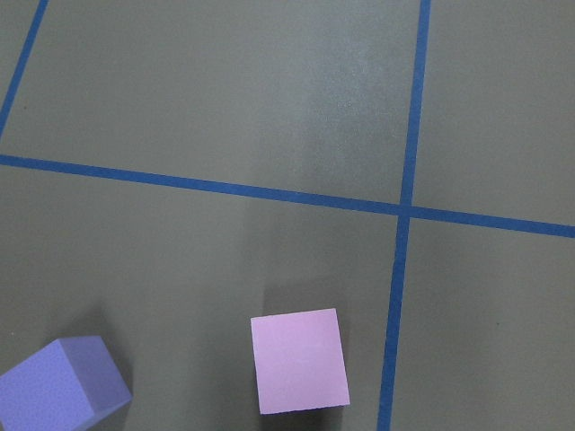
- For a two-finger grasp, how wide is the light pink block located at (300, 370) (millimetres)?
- about 58 mm
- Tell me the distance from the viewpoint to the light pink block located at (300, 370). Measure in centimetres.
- about 27.0 cm
